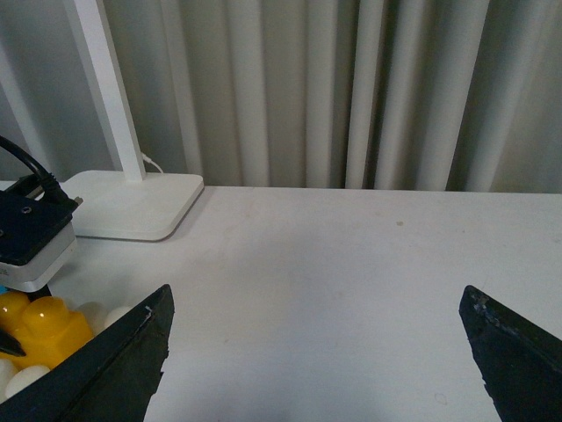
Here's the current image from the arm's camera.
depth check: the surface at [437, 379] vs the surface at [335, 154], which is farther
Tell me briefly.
The surface at [335, 154], I'd say.
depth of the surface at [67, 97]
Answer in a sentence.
It's about 55.9 cm away.
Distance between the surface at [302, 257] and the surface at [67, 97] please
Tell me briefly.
About 46.9 cm, straight-line.
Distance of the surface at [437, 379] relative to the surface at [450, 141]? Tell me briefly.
About 35.2 cm.
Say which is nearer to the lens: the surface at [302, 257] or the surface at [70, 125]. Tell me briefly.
The surface at [302, 257], I think.
